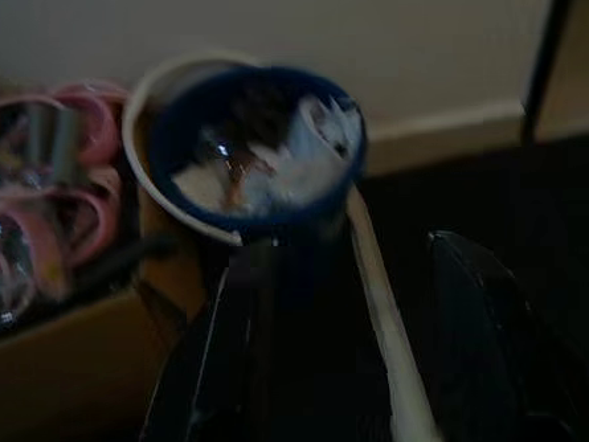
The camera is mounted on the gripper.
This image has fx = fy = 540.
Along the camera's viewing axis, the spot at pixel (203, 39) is 31.3 inches out.
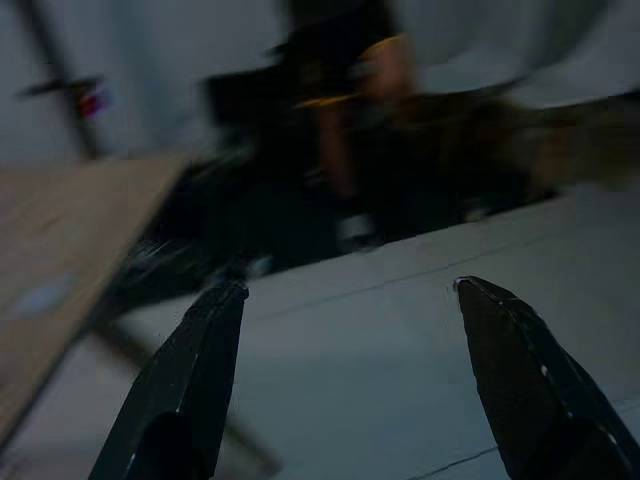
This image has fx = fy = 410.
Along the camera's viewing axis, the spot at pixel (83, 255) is 14.5 inches out.
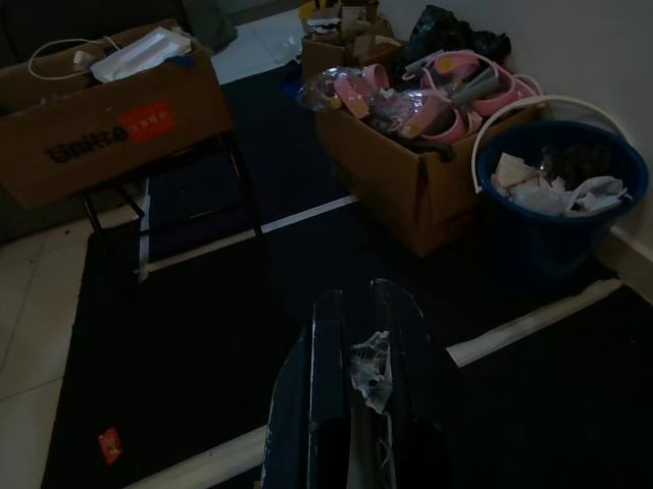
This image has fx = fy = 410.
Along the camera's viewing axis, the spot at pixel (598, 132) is 31.7 inches out.
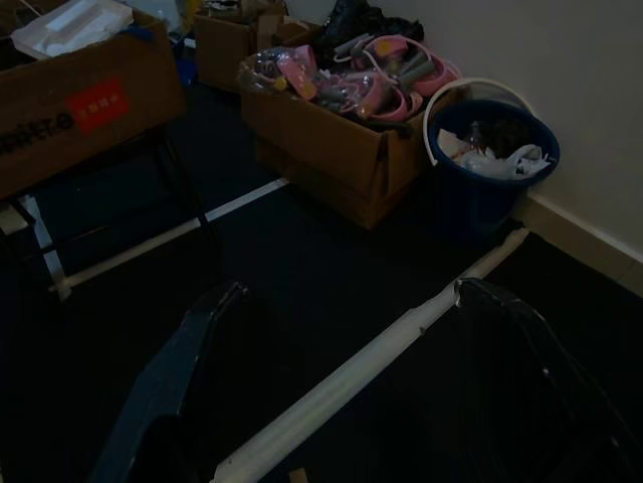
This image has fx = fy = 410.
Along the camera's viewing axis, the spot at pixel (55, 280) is 40.9 inches out.
